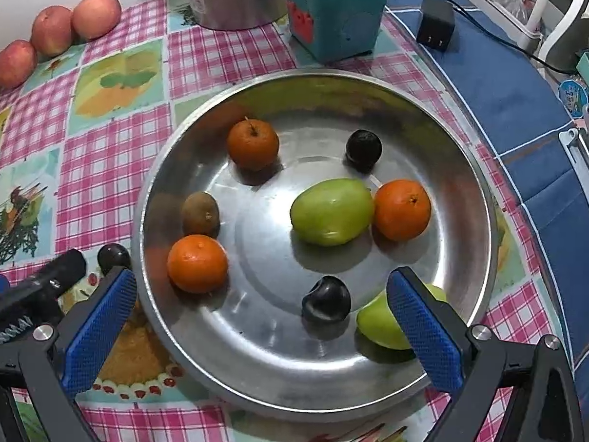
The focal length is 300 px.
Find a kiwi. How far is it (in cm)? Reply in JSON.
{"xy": [200, 212], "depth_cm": 19.0}
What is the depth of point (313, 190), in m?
0.177
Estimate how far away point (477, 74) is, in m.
0.250
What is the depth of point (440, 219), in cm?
18.6
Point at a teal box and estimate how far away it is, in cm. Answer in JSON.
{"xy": [335, 12], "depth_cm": 21.3}
